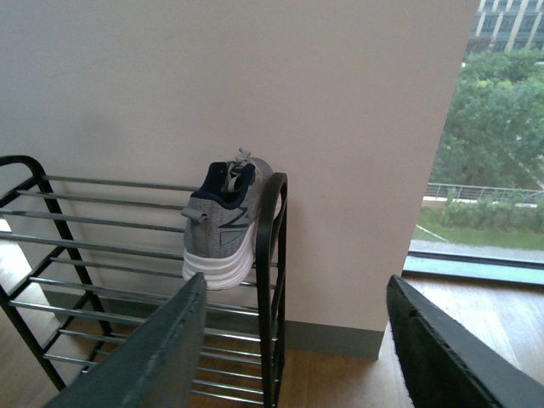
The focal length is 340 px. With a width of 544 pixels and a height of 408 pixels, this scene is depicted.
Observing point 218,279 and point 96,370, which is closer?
point 96,370

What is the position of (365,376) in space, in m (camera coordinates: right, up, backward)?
(0.233, -0.420, -0.835)

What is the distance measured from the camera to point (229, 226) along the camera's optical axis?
381 mm

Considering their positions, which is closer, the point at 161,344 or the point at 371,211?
the point at 161,344

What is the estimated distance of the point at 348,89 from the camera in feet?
1.655

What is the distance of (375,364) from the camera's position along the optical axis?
2.836 feet

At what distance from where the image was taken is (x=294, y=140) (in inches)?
21.98

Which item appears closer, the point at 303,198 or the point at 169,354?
the point at 169,354

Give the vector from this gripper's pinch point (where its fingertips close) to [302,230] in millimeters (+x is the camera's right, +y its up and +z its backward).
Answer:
(50, -21, -551)

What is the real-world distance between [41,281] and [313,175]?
58.2cm

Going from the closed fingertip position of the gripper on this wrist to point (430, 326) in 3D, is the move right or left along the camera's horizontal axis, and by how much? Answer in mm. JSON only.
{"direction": "right", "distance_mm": 29}

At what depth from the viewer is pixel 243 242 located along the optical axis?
1.307ft

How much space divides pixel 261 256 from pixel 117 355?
33.8 cm

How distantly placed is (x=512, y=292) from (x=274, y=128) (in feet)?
3.313

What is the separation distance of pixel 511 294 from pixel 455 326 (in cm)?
125.4

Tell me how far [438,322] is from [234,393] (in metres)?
0.860

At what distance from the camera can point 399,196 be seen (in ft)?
1.932

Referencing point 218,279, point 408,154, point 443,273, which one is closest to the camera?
point 218,279

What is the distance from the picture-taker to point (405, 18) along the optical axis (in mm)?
447

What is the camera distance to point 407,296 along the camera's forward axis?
3.51 inches

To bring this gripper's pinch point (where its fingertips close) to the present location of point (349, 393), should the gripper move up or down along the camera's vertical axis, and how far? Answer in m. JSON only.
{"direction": "down", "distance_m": 0.418}

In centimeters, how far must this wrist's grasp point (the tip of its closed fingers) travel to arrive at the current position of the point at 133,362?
4.9

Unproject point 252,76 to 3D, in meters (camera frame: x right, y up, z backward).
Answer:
(-0.031, 0.200, -0.514)

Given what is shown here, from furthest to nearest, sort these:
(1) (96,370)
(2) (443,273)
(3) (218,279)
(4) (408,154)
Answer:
(2) (443,273) → (4) (408,154) → (3) (218,279) → (1) (96,370)

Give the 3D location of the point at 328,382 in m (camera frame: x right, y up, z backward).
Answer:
(0.138, -0.427, -0.825)

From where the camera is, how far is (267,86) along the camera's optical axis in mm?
519

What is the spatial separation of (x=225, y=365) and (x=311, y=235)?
45.5cm
